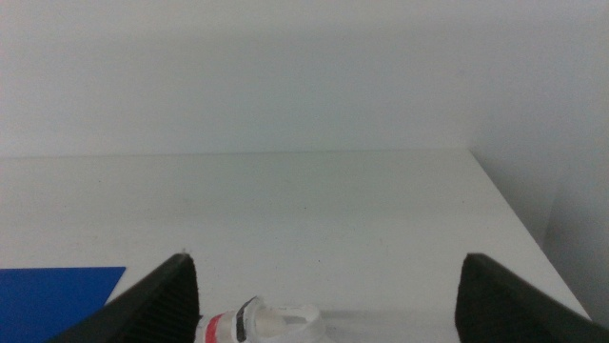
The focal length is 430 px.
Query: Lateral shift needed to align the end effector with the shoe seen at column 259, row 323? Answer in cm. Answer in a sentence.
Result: To line the gripper up with the shoe seen at column 259, row 323, it needs to move 3.4 centimetres left.
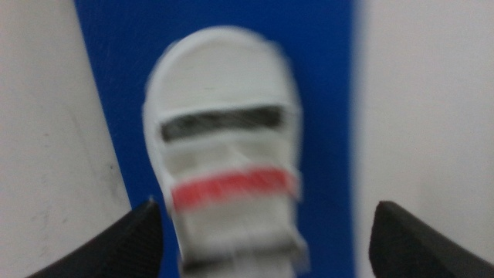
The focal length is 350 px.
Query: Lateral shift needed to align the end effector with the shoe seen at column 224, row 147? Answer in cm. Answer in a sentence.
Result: To line the gripper up with the shoe seen at column 224, row 147, it needs to move 1.5 centimetres left.
